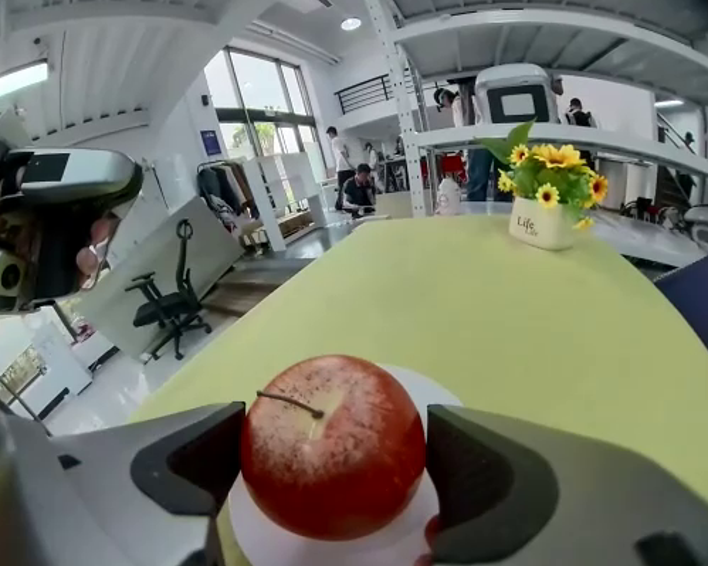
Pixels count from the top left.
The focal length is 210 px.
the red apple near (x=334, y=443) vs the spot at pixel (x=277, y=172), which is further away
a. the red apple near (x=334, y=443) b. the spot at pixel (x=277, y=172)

b

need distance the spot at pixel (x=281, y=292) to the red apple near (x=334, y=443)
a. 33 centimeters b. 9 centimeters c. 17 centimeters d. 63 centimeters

a

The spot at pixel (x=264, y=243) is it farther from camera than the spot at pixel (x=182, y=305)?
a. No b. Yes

b

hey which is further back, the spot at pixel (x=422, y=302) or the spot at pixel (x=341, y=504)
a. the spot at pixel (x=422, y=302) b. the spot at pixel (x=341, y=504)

a

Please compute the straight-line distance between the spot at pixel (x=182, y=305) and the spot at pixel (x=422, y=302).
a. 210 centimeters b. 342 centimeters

a

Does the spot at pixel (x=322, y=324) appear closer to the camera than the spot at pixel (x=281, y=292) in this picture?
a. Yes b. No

a

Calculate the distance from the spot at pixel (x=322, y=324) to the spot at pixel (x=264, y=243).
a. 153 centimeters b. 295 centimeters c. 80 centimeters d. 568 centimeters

b

